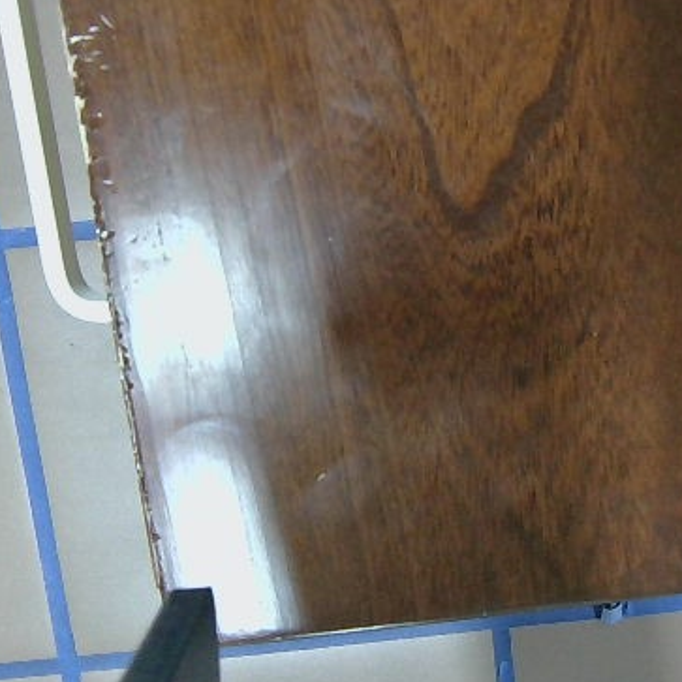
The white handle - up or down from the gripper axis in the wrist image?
up

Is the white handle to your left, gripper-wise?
Yep

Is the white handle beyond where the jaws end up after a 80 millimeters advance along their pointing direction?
Yep

